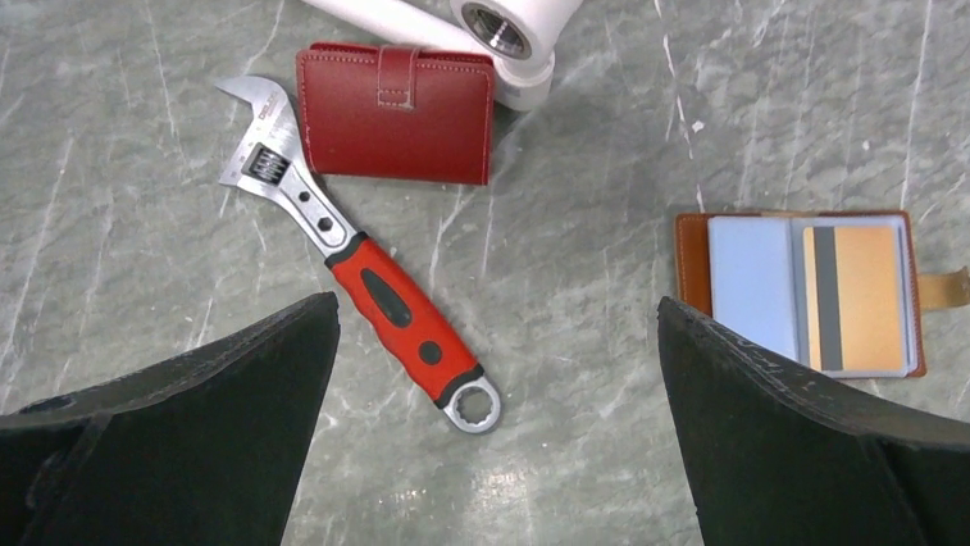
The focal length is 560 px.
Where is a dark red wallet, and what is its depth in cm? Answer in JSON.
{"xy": [394, 100], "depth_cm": 29.4}
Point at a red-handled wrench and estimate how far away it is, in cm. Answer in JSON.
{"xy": [265, 171], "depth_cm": 32.3}
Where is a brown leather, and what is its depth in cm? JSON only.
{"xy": [691, 222], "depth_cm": 32.0}
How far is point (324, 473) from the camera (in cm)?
32.0
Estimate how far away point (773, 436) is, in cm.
8.2
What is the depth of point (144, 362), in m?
0.321
